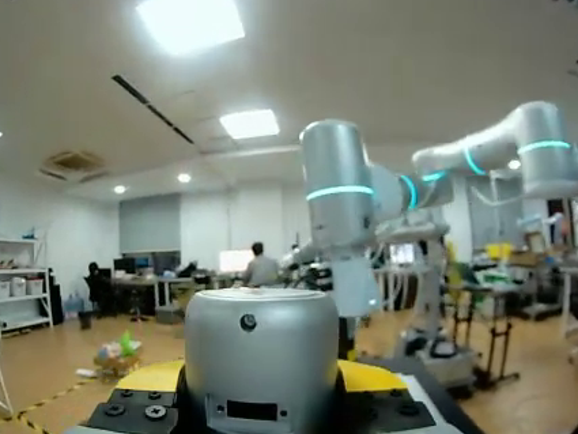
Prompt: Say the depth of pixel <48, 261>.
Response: 363.1cm

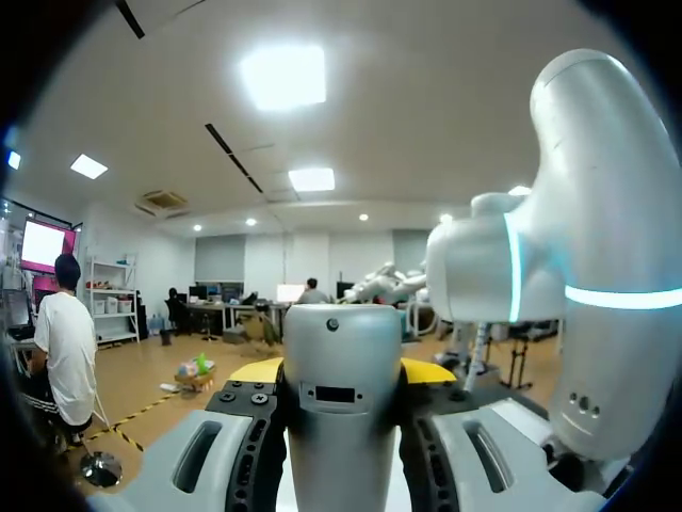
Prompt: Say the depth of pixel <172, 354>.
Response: 255.8cm

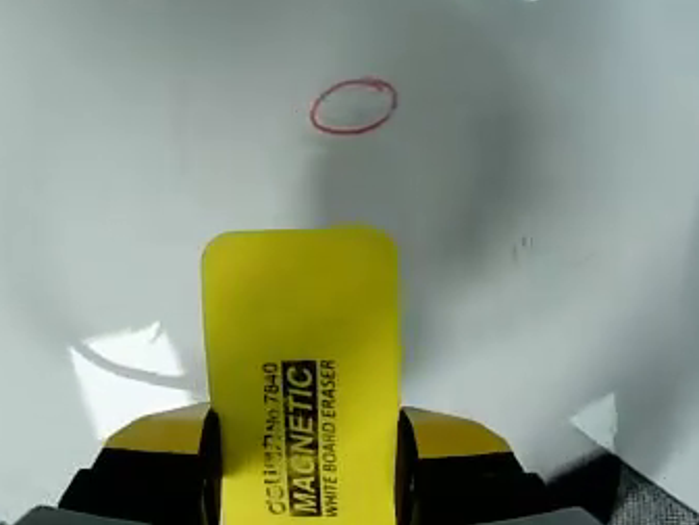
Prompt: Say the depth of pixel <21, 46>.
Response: 16.0cm

